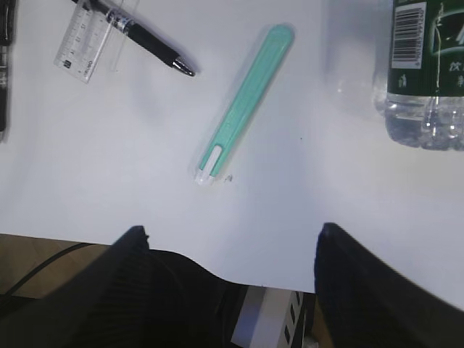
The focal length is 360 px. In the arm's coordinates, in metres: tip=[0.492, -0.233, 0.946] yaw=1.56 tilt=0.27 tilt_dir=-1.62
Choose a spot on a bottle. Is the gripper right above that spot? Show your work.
Bottle: at (424, 108)
Going straight down, the gripper lands at: (282, 113)
Offset right in the picture: about 0.077 m
Offset up in the picture: about 0.024 m
Picture right, in the arm's axes = (cos(yaw), sin(yaw)) = (cos(1.56), sin(1.56)) = (0.011, 1.000)
Picture up, in the arm's axes = (-sin(yaw), cos(yaw)) = (-1.000, 0.011)
Move = offset right * picture right + offset up * picture up = 0.077 * (0.011, 1.000) + 0.024 * (-1.000, 0.011) = (-0.023, 0.077) m
Goal = tip + move = (0.492, -0.233) + (-0.023, 0.077) = (0.469, -0.156) m
Distance to move = sqrt((-0.023)^2 + 0.077^2) = 0.080 m
Lined up (within 0.02 m)? 0.080 >= 0.02, so no
